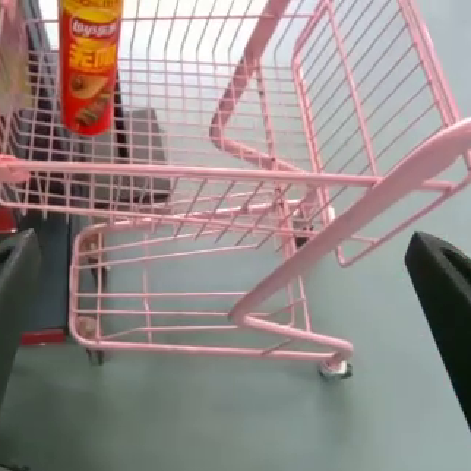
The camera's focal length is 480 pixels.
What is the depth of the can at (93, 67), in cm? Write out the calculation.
Real size ~ 6.0 cm
Endpoints: (60, 67), (116, 67)
Size in the image = 116 - 60 = 56 px
Distance = focal length * real size / size in the image = 480 * 6.0 / 56 = 51.4 cm
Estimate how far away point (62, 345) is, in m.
1.106
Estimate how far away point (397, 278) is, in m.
1.206
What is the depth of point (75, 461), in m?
1.025
